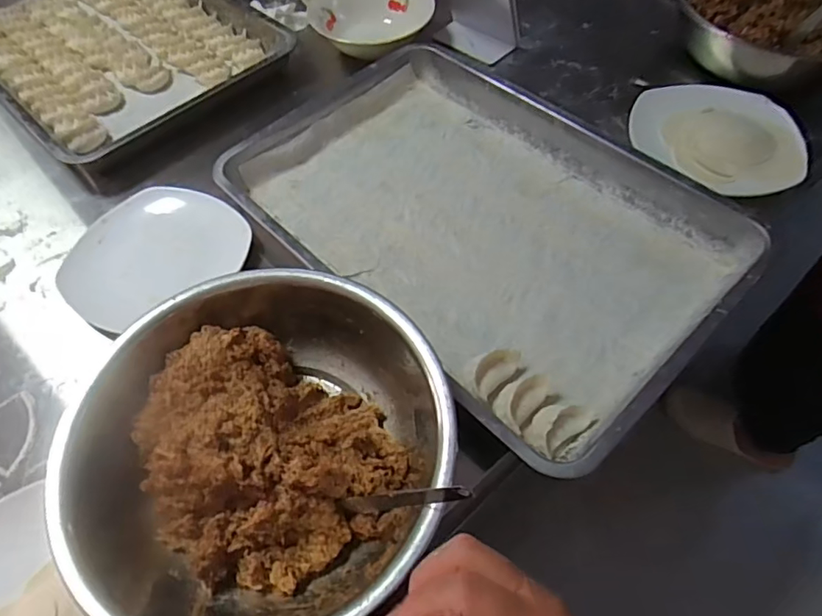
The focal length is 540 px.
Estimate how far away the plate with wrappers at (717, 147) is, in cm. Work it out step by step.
Endpoints: (628, 118), (808, 160)
True size ≈ 21.4 cm
Apparent size = √((808 - 628)² + (160 - 118)²) = 185 px
Distance = focal length · true size / apparent size = 540 · 21.4 / 185 = 62.5 cm
